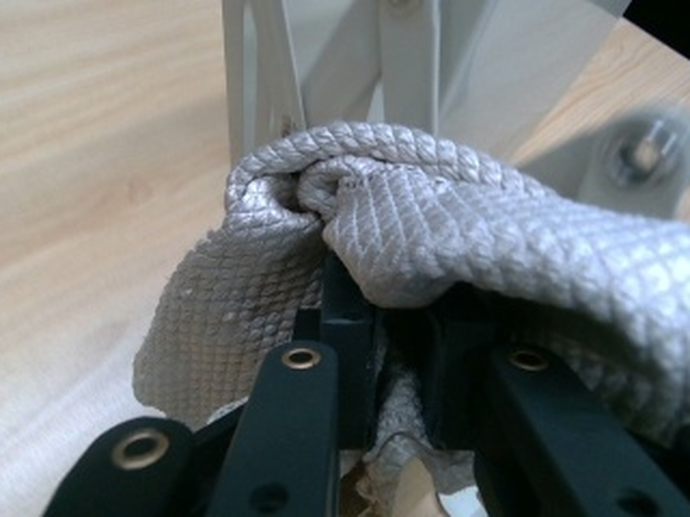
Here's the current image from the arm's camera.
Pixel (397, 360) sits 8.9 centimetres from the camera.
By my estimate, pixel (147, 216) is 21.5 centimetres from the camera.
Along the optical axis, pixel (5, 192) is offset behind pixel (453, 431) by 12.9 centimetres.
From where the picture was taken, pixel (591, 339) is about 7.1 centimetres away.
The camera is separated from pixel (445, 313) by 7.6 centimetres.
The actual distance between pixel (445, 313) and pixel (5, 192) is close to 21.8 centimetres.
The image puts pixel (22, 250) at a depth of 19.5 centimetres.
